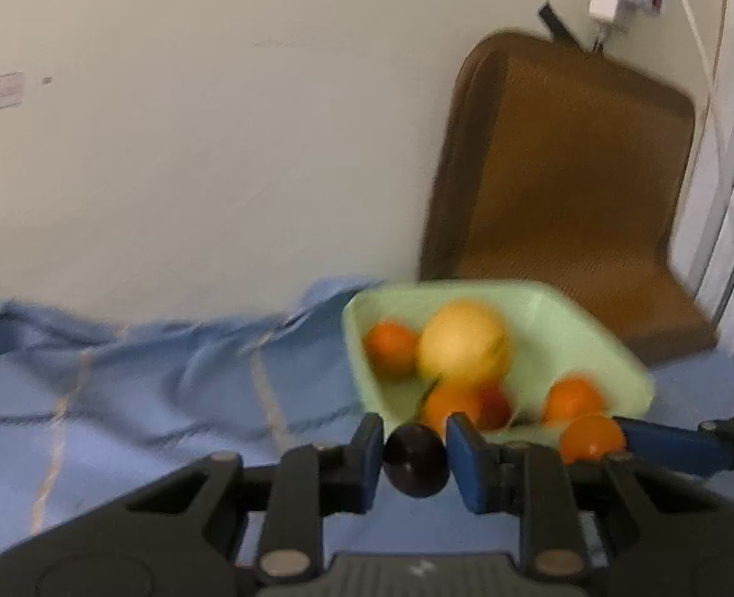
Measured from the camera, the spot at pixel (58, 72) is 24.0 cm away.
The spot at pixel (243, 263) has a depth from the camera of 36.2 cm.
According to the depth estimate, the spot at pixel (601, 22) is 34.1 cm from the camera.
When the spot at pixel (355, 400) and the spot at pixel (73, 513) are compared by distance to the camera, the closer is the spot at pixel (73, 513).
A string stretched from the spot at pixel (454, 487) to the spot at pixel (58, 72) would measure 37.3 cm.
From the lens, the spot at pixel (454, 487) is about 24.3 cm away.
